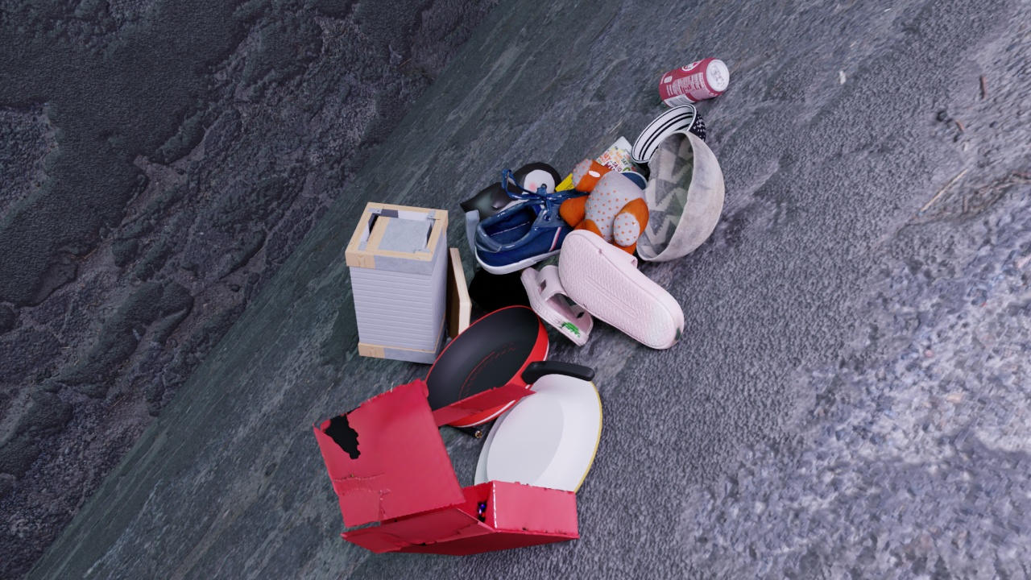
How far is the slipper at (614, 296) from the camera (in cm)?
95.1
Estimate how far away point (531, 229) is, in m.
1.073
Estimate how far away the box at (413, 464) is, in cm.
80.3
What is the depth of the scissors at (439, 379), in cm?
120.8
